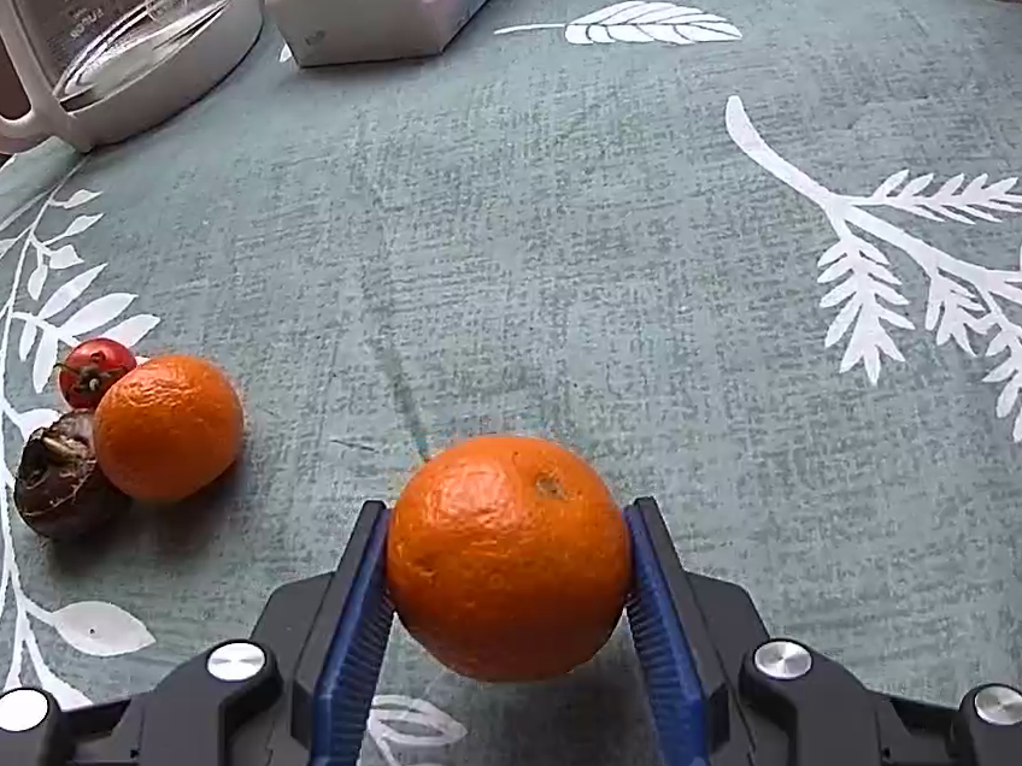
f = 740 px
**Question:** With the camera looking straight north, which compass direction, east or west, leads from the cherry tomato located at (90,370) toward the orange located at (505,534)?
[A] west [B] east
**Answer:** B

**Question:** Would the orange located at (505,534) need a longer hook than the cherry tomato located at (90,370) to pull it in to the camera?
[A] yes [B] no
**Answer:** B

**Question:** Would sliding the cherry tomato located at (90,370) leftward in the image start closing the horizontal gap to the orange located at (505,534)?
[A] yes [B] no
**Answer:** B

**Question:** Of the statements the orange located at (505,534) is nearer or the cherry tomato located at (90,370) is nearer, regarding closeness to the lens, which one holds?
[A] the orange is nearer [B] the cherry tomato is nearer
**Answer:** A

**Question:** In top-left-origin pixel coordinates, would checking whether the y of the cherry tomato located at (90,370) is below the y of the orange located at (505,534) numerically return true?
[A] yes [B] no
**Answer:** A

